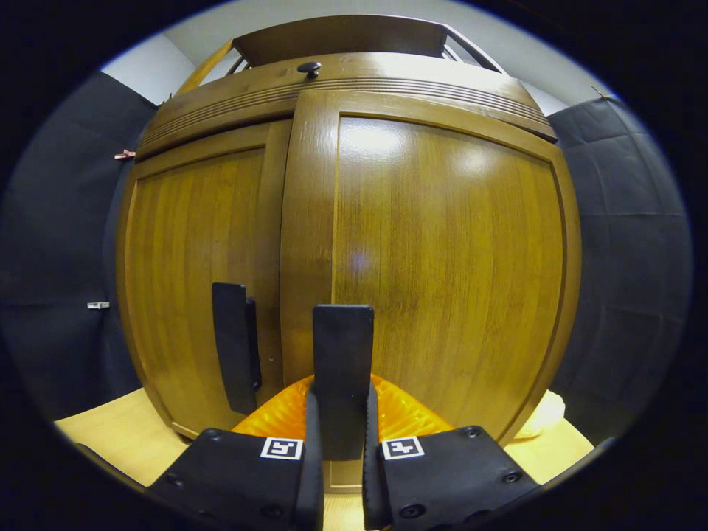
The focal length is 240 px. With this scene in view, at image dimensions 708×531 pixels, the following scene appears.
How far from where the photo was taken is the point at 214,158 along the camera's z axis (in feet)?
0.64

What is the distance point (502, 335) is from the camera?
181 mm

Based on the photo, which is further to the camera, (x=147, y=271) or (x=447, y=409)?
(x=147, y=271)

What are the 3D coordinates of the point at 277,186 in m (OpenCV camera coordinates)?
(-0.067, -0.080, 0.191)

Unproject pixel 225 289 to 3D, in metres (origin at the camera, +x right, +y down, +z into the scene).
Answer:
(-0.099, 0.021, 0.163)

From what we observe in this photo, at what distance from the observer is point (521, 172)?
0.551ft

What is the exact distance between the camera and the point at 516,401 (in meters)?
0.18

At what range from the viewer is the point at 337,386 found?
115 millimetres

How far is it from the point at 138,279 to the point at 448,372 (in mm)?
363

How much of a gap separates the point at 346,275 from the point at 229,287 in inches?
3.56

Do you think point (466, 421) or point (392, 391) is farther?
point (466, 421)

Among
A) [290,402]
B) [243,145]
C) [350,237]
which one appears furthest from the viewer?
[243,145]

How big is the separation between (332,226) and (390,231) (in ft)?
0.14

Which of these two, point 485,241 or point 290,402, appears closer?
point 290,402

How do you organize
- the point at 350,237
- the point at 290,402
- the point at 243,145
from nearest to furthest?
1. the point at 290,402
2. the point at 350,237
3. the point at 243,145

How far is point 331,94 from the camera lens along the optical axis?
0.502 feet

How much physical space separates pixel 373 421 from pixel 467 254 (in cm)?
15.1

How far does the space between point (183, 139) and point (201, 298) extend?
0.23 meters

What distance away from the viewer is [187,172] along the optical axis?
197 mm

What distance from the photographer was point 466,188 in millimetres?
168

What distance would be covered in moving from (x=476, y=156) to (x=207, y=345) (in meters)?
0.33

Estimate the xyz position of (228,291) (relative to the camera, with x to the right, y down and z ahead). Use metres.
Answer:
(-0.097, 0.023, 0.163)

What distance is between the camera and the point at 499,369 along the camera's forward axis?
0.18m
